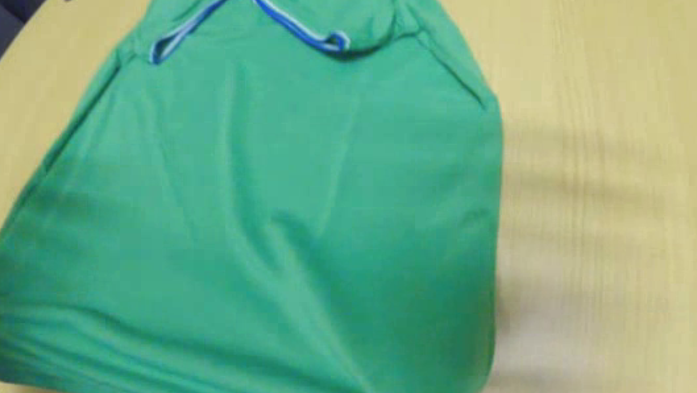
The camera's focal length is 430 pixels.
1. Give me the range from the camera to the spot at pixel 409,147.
Roughly 25.0 cm.
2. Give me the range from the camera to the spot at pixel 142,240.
Roughly 26.7 cm.
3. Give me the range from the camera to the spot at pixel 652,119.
Roughly 22.0 cm.
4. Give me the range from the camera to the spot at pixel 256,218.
Roughly 25.1 cm.
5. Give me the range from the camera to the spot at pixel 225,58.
Roughly 31.7 cm.
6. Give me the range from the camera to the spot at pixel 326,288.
Roughly 21.9 cm.
